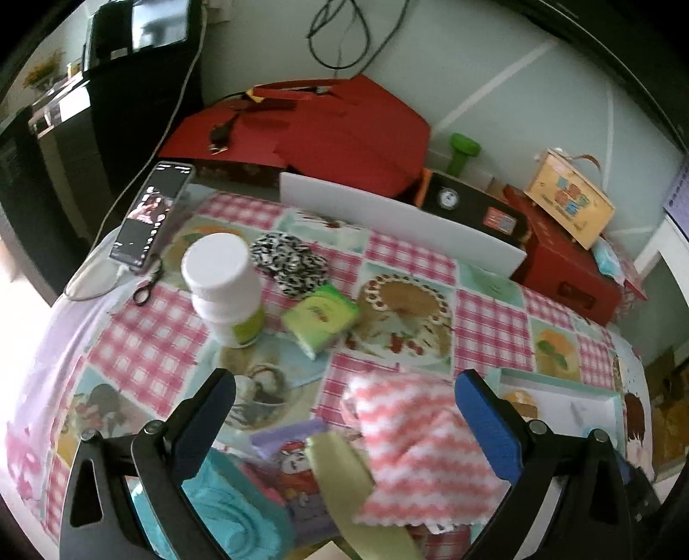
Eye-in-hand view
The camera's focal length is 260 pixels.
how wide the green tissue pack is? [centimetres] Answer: Somewhere near 6.3cm.
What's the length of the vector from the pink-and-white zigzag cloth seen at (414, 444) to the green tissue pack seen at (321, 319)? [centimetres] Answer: It's about 13.2cm.
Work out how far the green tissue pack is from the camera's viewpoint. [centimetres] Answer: 23.6cm from the camera.
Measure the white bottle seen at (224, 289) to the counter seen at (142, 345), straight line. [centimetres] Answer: The distance is about 14.5cm.
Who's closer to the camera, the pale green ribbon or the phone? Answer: The pale green ribbon.
